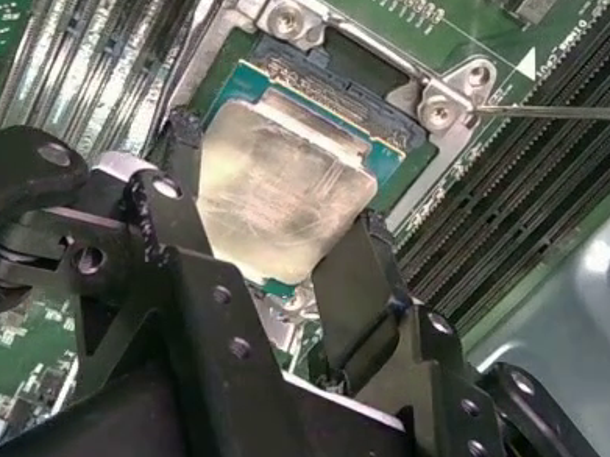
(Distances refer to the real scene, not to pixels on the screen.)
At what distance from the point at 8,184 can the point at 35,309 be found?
11.9cm

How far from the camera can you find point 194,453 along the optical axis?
2.63 inches

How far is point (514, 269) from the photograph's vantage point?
0.651ft

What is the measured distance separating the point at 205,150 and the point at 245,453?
0.087m

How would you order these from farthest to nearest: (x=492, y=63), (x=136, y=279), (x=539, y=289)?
(x=539, y=289)
(x=492, y=63)
(x=136, y=279)

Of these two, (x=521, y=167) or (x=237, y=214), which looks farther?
(x=521, y=167)

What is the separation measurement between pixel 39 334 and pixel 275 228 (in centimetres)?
10.1

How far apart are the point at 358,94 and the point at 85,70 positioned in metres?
0.070

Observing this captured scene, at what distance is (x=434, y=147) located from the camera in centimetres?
17.4

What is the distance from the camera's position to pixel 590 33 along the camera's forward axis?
0.163 meters

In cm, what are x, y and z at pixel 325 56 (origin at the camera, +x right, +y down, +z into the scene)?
(0.5, -4.3, 15.6)

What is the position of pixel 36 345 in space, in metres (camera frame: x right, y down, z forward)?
(-0.091, 0.040, 0.201)

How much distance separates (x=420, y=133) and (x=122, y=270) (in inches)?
3.75

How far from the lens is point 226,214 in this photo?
14.8 centimetres

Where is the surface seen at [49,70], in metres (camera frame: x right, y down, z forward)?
(-0.065, -0.040, 0.151)

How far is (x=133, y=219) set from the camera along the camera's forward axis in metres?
0.104

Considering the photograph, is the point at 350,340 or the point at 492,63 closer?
the point at 350,340

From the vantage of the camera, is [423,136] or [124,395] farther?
[423,136]

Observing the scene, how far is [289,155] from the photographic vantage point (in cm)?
14.1

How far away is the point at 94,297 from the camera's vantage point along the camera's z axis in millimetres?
103

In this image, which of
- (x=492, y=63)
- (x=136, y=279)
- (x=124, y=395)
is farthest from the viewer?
(x=492, y=63)

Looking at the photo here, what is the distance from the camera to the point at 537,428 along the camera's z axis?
0.353ft

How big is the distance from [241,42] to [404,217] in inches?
2.72
